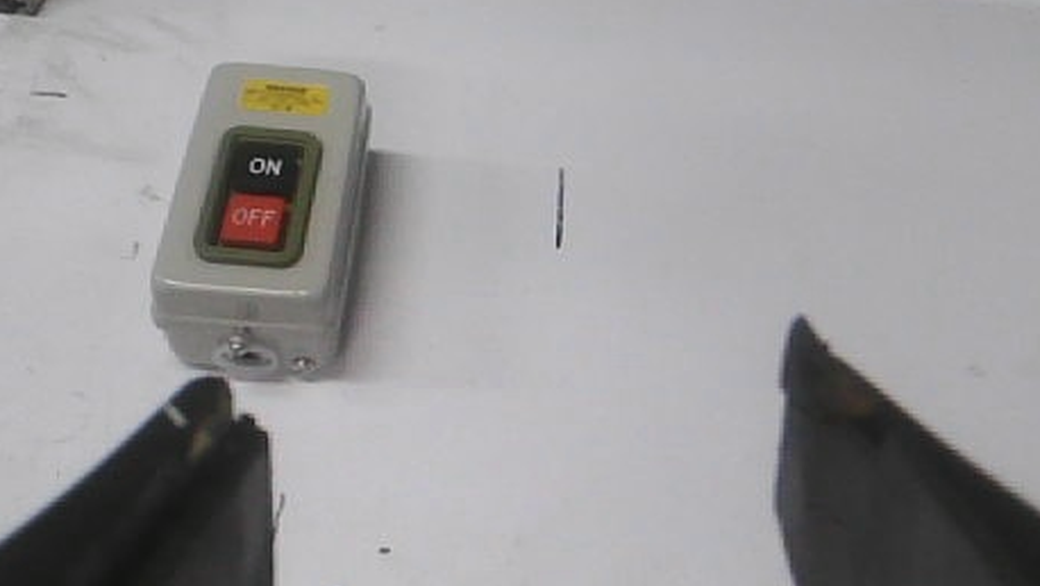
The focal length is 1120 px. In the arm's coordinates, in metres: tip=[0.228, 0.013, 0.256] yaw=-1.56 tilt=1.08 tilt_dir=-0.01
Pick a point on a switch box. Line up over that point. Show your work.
Switch box: pixel (257, 248)
Spot straight below the gripper: below the picture
Gap right in the picture ~ -0.072 m
Gap up in the picture ~ 0.152 m
Picture right, in the arm's axes = (cos(yaw), sin(yaw)) = (cos(-1.56), sin(-1.56)) = (0.011, -1.000)
Picture up, in the arm's axes = (-sin(yaw), cos(yaw)) = (1.000, 0.011)
Move = gap right * picture right + gap up * picture up = -0.072 * (0.011, -1.000) + 0.152 * (1.000, 0.011) = (0.151, 0.074) m
New position = tip + move = (0.228, 0.013) + (0.151, 0.074) = (0.379, 0.087) m
Distance to move = sqrt(0.151**2 + 0.074**2) = 0.168 m
Lined up to begin with (within 0.02 m)? 0.168 >= 0.02, so no
